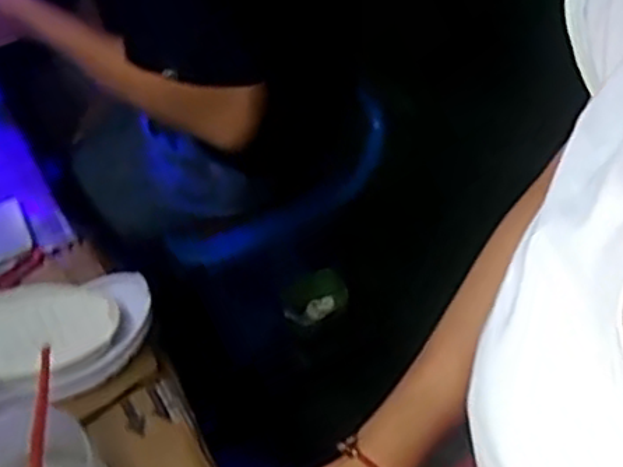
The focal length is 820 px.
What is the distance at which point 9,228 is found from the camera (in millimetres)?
856

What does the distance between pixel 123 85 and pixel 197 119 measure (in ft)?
0.236

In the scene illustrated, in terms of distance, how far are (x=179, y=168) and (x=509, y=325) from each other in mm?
811

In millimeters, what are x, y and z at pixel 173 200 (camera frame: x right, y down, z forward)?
(-177, -42, 1071)

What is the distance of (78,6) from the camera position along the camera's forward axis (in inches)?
37.17

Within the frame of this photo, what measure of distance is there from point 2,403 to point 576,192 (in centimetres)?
56.7

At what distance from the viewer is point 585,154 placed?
287mm

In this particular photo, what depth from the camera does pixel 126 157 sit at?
3.505 feet

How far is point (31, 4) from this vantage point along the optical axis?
0.743 m

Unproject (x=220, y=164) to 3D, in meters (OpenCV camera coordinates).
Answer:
(-0.119, -0.090, 1.081)

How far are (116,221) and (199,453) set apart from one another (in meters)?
0.430

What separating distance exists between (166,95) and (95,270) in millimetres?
191

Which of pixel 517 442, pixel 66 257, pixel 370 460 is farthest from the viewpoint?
pixel 66 257

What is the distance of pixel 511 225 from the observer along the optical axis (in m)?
0.495

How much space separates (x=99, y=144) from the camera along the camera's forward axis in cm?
109.0

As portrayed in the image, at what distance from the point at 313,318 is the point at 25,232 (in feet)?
1.840

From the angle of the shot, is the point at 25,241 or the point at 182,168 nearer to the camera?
the point at 25,241

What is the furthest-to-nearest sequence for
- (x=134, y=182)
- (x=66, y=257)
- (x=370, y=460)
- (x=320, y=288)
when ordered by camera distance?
(x=320, y=288) > (x=134, y=182) > (x=66, y=257) > (x=370, y=460)

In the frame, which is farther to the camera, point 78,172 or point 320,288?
point 320,288

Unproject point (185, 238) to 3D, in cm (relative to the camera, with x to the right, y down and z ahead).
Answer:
(-17.0, 0.7, 111.4)

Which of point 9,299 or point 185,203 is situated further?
point 185,203

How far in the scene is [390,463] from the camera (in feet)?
1.510

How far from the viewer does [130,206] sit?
1.046 m
